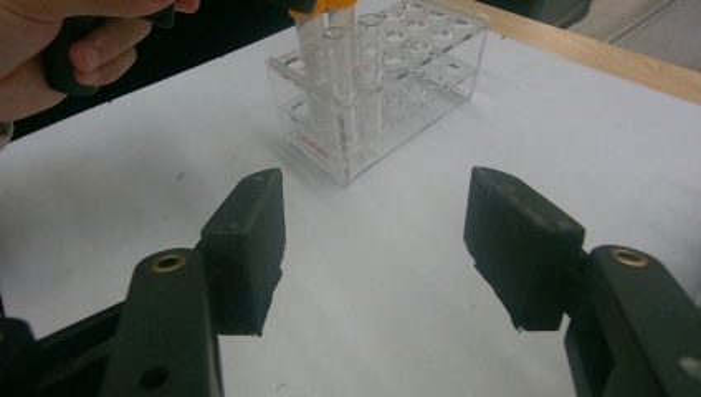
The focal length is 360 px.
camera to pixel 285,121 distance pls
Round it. approx. 29 cm
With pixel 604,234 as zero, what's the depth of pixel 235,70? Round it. approx. 16 cm
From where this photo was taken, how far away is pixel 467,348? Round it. approx. 19 cm
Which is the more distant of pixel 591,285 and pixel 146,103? pixel 146,103
